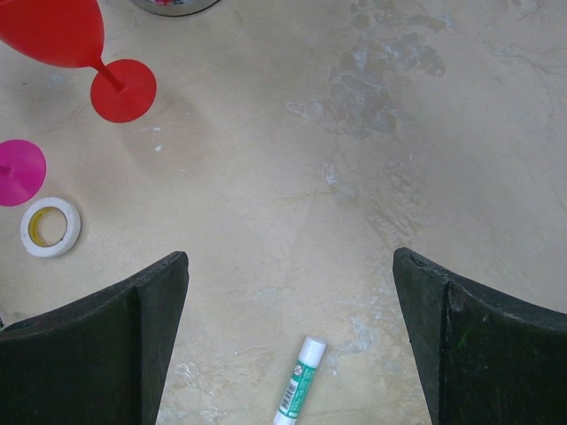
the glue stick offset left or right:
right by 0.2 inches
